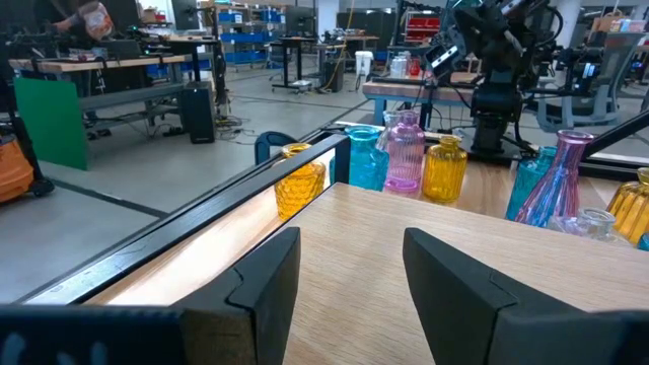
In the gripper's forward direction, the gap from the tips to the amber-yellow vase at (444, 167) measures 15.3 inches.
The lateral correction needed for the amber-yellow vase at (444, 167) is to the right.
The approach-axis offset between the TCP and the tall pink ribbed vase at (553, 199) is 9.9 inches.
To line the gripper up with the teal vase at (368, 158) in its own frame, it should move 1.7 inches right and 2.2 inches down.
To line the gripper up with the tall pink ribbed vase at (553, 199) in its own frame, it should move 9.8 inches right and 3.4 inches down.
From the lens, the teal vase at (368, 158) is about 16.4 inches away.
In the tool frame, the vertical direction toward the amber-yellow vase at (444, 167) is down.
